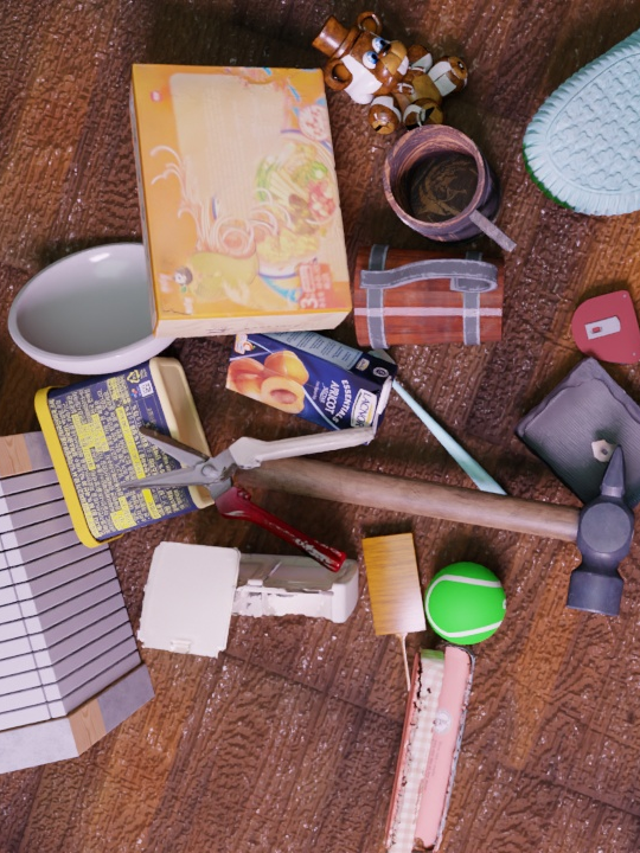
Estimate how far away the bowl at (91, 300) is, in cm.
87.8
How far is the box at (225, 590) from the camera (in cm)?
83.2
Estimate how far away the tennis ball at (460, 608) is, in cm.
87.2
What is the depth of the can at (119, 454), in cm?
89.8
